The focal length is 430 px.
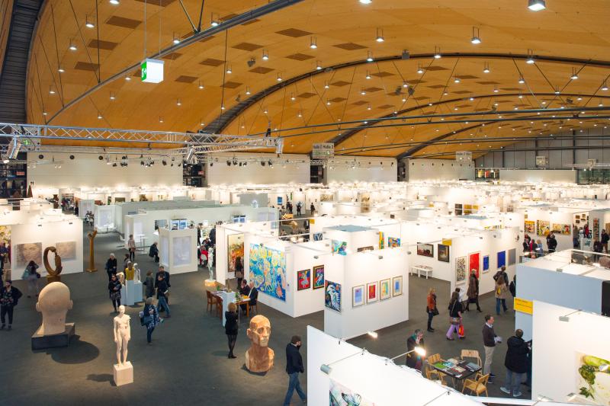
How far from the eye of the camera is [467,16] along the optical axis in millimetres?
12555

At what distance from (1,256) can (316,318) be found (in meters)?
11.5

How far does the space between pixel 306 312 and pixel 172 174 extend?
31602 millimetres

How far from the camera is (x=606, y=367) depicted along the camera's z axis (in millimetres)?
5855

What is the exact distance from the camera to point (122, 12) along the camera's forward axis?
45.0 ft

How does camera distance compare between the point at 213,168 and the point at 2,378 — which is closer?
the point at 2,378

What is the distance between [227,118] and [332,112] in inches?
326

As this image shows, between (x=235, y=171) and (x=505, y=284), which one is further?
(x=235, y=171)

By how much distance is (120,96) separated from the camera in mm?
24266

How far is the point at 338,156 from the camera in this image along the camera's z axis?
49.4 m

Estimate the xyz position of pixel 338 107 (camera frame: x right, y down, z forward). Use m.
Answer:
(2.53, -7.11, 32.38)

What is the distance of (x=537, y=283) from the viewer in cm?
845

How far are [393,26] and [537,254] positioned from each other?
10061mm

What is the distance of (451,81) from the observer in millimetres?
24641

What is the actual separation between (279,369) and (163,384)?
2014 millimetres

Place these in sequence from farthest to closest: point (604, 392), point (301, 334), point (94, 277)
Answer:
point (94, 277) → point (301, 334) → point (604, 392)

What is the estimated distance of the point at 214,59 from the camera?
64.8ft

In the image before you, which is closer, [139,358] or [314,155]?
[139,358]

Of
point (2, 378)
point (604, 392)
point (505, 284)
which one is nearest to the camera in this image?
point (604, 392)

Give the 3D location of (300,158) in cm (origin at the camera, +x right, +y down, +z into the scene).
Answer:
(-45, -482, 4653)

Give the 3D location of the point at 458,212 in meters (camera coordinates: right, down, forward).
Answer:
(10.26, 0.61, 29.00)

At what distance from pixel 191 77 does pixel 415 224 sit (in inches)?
542

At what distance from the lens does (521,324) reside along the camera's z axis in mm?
8578
